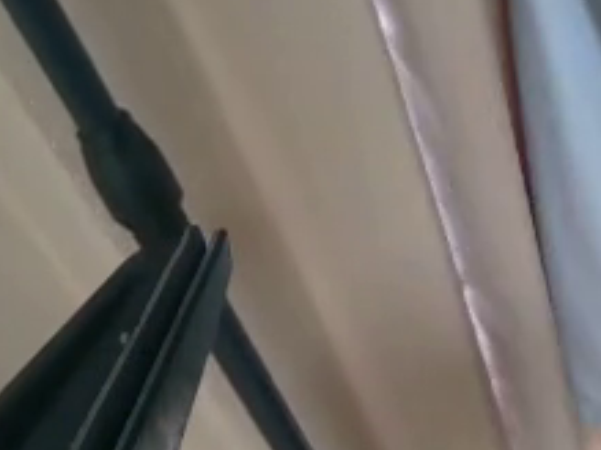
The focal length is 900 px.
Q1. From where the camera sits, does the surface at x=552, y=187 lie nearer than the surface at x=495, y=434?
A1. Yes

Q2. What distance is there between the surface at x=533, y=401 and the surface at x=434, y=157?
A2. About 33.5cm

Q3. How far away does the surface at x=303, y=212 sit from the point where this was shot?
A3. About 71.5cm

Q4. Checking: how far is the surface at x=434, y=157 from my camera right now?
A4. About 69.4cm

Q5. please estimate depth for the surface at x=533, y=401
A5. About 89.1cm

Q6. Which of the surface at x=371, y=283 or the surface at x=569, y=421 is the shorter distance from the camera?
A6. The surface at x=371, y=283

